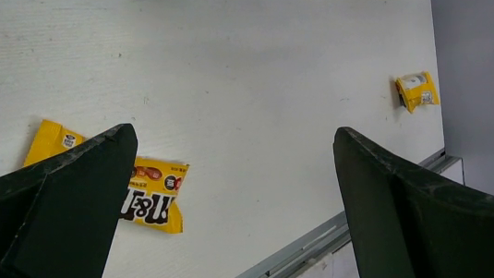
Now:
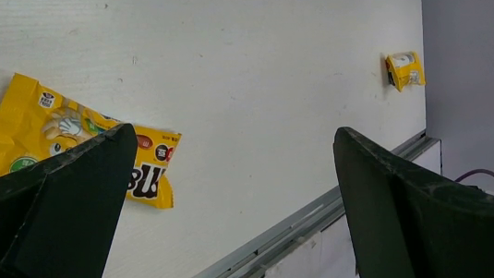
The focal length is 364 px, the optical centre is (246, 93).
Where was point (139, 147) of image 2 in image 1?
[149, 178]
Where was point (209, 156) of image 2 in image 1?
[216, 184]
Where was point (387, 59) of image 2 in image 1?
[397, 81]
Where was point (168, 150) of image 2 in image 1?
[176, 180]
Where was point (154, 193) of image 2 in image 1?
[164, 219]
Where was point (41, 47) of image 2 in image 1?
[64, 95]
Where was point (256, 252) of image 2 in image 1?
[267, 273]
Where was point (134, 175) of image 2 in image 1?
[145, 203]
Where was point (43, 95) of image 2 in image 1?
[66, 137]
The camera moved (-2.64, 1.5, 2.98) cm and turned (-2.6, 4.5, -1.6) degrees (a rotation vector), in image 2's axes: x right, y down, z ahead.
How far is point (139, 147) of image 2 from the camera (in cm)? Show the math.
In image 1: (149, 178)
Lens distortion: small
Corrected for the turn = (149, 178) rotated by (2.6, -4.5, 1.6) degrees = (117, 159)
Parallax in x = 117 - 139 = -22 px
Pixels from centre = 117 - 246 = -129 px
Depth = (focal length · move right - pixels from centre · move ahead) / parallax = (364 · (-2.64) - (-129) · 2.98) / (-22) = (-960.96 - (-384.42)) / (-22) = -576.54 / (-22) = 26.2 cm
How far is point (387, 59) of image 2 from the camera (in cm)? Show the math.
In image 1: (397, 81)
Lens distortion: small
Corrected for the turn = (397, 81) rotated by (2.6, -4.5, 1.6) degrees = (365, 69)
Parallax in x = 365 - 387 = -22 px
Pixels from centre = 365 - 246 = 119 px
Depth = (focal length · move right - pixels from centre · move ahead) / parallax = (364 · (-2.64) - 119 · 2.98) / (-22) = (-960.96 - 354.62) / (-22) = -1315.58 / (-22) = 59.8 cm
